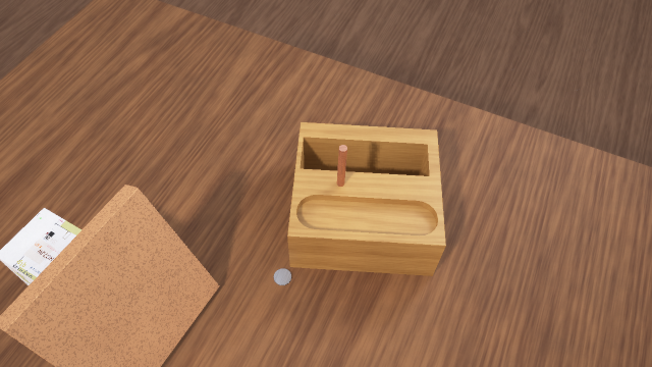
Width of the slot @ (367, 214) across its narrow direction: 1.7 in
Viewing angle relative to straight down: 34°
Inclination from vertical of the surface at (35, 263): 90°
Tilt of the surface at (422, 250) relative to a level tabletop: 90°
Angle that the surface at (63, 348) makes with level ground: 66°
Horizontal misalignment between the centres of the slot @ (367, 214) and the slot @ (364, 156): 3.1 in
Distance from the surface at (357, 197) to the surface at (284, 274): 4.8 in
